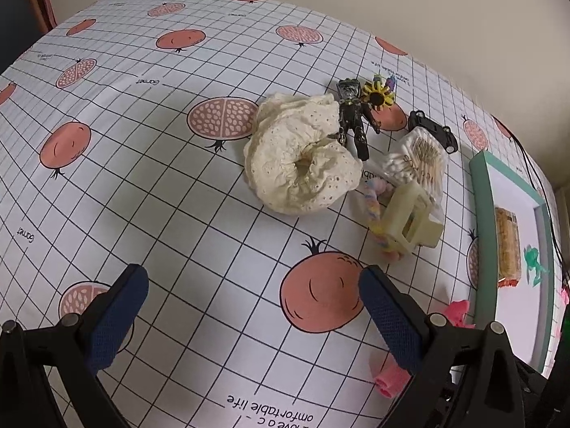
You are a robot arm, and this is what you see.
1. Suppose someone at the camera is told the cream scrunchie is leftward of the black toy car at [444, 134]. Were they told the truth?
yes
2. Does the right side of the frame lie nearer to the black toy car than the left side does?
yes
